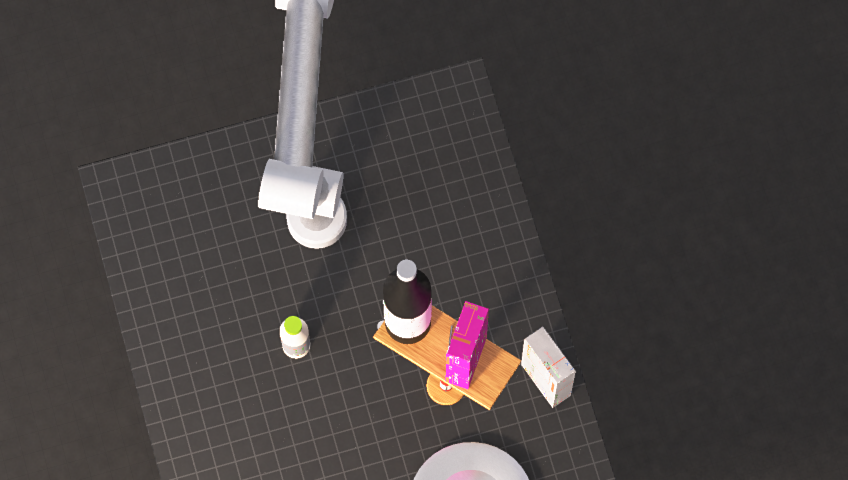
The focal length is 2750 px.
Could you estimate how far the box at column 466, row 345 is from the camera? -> Somewhere near 431 centimetres.
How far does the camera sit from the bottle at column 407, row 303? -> Roughly 430 centimetres from the viewpoint.
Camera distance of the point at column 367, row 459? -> Maybe 469 centimetres.
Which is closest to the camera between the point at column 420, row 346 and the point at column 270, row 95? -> The point at column 420, row 346 is closest.
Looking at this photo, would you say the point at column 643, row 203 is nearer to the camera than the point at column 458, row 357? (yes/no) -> no
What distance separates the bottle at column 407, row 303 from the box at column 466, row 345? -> The distance is about 11 centimetres.
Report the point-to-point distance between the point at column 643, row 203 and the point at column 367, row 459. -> Just about 116 centimetres.
